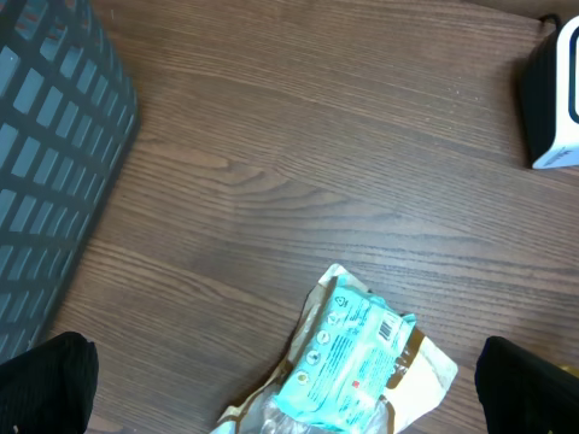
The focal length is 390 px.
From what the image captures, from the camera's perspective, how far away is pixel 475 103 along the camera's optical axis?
0.420 meters

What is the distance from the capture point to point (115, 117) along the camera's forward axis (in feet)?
1.105

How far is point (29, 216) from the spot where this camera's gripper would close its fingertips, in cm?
25.4

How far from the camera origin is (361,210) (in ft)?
1.326

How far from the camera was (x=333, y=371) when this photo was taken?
1.095 ft

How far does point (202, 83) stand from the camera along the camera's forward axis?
42.9 centimetres

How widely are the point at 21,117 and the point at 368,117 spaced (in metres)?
0.314

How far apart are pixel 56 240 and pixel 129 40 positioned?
0.828ft

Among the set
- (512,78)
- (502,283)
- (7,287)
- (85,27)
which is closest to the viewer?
(85,27)

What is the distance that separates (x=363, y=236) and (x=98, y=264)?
0.902 ft

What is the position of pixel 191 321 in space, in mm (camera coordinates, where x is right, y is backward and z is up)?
(-99, -390, -105)

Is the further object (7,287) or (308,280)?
(308,280)

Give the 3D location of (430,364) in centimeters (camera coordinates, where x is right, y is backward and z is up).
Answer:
(13.2, -36.9, -13.9)

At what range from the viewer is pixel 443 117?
41.8 centimetres

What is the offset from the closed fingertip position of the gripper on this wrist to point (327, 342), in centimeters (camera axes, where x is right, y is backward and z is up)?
(3.7, -24.8, -7.6)

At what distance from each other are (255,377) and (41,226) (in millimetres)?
234

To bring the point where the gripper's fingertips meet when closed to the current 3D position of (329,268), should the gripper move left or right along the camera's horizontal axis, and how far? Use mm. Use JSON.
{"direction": "right", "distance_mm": 44}

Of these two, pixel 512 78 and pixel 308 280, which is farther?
pixel 512 78

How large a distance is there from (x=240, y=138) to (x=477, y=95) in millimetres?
256

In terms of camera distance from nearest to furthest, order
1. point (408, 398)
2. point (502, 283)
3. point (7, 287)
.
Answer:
point (7, 287)
point (408, 398)
point (502, 283)

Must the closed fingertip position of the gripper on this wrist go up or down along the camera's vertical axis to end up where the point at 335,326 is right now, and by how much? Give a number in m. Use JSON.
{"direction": "down", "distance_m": 0.063}

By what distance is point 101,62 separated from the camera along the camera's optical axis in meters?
0.286

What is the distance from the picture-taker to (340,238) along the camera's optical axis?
0.400m

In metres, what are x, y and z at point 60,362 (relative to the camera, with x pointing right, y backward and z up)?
(-0.050, -0.083, -0.032)

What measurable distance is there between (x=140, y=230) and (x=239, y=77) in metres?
0.197

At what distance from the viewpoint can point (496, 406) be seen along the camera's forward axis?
0.088 m

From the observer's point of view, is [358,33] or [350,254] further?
[358,33]
